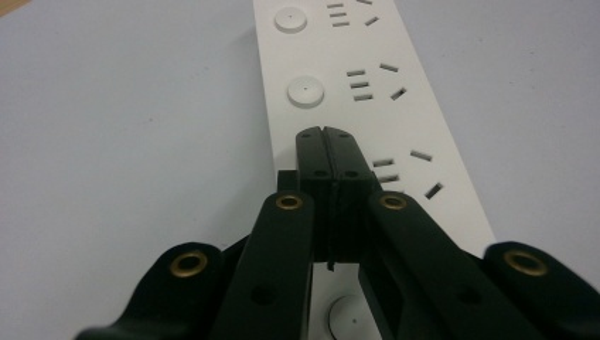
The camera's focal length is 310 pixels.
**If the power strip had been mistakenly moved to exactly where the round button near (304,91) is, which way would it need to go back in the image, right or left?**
right

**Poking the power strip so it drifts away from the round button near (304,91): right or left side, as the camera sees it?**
left

